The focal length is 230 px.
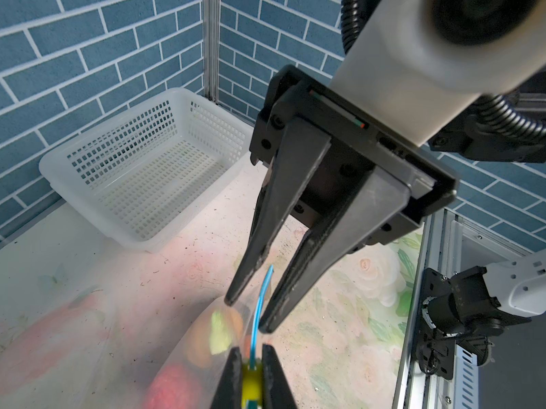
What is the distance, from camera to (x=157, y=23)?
0.507m

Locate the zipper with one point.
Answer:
(256, 318)

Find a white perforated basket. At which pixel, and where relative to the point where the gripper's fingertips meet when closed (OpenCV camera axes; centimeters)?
(144, 170), offset (-29.4, -13.1, 43.2)

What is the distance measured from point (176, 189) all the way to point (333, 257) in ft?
1.582

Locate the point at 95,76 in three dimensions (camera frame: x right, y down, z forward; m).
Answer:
(-0.342, -0.228, 0.428)

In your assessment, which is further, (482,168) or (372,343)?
(482,168)

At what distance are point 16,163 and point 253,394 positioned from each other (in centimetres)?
53.7

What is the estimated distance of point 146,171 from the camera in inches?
20.47

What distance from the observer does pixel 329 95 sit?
114mm

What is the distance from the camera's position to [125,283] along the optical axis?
0.380 metres

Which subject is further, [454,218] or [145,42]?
[454,218]

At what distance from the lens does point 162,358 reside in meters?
0.332

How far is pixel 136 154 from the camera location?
1.675ft

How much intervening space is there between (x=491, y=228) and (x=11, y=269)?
1.070 meters

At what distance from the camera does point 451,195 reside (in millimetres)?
113

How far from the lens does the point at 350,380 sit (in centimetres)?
38.4

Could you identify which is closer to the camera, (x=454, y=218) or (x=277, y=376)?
(x=277, y=376)

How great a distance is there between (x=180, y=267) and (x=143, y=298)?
79mm

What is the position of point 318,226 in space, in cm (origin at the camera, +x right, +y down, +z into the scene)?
(2.1, 1.1, 11.4)
